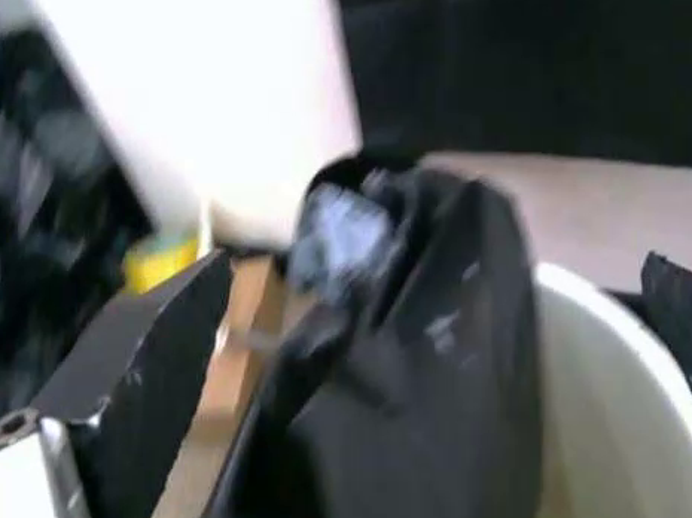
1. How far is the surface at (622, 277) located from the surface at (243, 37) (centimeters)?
46.0 cm
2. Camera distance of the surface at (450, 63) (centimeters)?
41.3 cm
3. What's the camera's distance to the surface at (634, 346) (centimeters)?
25.4 cm
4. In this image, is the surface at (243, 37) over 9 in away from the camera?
yes
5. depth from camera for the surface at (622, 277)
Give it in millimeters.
496 mm
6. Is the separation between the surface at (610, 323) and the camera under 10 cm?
no
